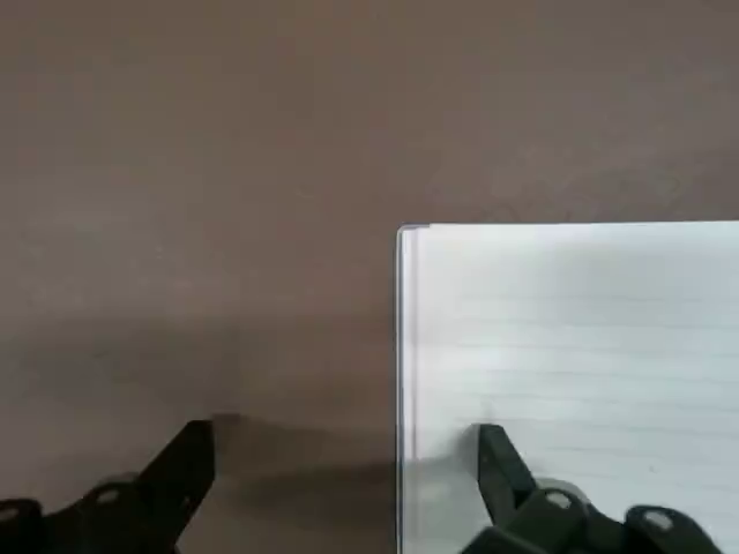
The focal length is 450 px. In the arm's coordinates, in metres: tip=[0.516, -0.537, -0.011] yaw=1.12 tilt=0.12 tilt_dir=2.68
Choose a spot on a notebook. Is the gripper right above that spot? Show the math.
Notebook: at (583, 337)
Where the gripper would land: (347, 428)
Offset right in the picture ≈ 0.077 m
Offset up in the picture ≈ 0.033 m
Picture right, in the arm's axes = (cos(yaw), sin(yaw)) = (cos(1.12), sin(1.12)) = (0.436, 0.900)
Picture up, in the arm's axes = (-sin(yaw), cos(yaw)) = (-0.900, 0.436)
Move = offset right × picture right + offset up × picture up = 0.077 × (0.436, 0.900) + 0.033 × (-0.900, 0.436) = (0.004, 0.084) m
New position = tip + move = (0.516, -0.537) + (0.004, 0.084) = (0.520, -0.453) m
Length of the move = √(0.004² + 0.084²) = 0.084 m
Lined up (within 0.02 m)? 0.084 ≥ 0.02, so no
